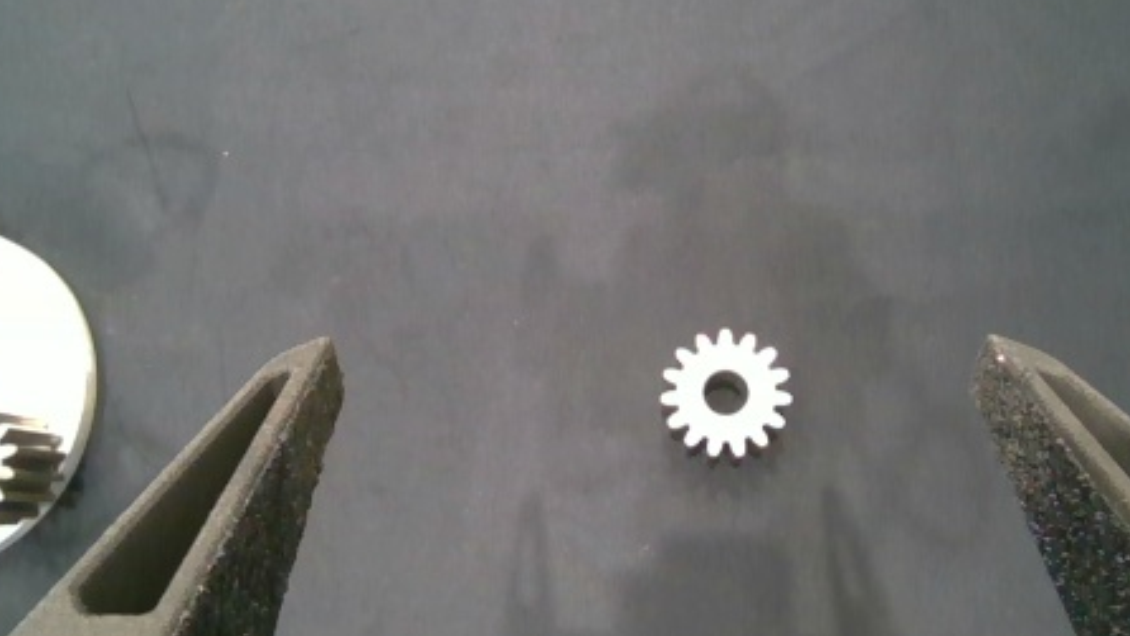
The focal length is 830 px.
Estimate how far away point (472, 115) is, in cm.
32.0
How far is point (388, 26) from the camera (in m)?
0.329
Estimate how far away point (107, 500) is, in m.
0.310
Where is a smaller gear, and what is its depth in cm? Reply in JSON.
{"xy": [725, 366], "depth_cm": 27.1}
